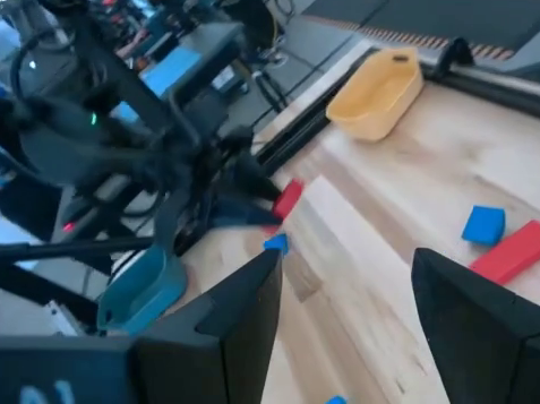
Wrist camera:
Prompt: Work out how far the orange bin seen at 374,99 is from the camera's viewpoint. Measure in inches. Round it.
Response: The depth is 25 in.

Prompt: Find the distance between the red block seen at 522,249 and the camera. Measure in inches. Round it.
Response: It's 13 in away.

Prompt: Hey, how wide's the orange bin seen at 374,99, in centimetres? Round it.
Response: Around 17 cm, I'd say.

